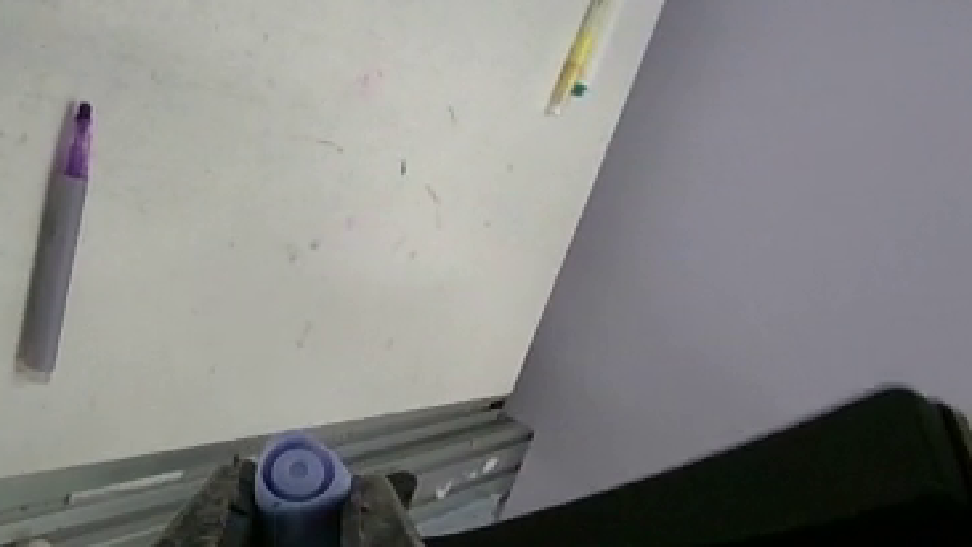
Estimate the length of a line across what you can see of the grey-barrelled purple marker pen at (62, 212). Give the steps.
Physical size ≈ 9.9 cm
Edge pixels: (34, 372), (82, 105)
Apparent size = √((82 − 34)² + (372 − 105)²) = 271 px
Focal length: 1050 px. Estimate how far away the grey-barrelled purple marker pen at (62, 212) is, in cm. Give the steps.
Distance from the camera = focal length × physical size ÷ apparent size = 1050 × 9.9 ÷ 271 = 38.4 cm
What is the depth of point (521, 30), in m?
0.59
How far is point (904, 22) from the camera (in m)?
0.70
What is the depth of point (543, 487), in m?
0.89
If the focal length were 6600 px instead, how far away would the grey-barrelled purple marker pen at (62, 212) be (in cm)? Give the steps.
Distance from the camera = focal length × physical size ÷ apparent size = 6600 × 9.9 ÷ 271 = 241.1 cm
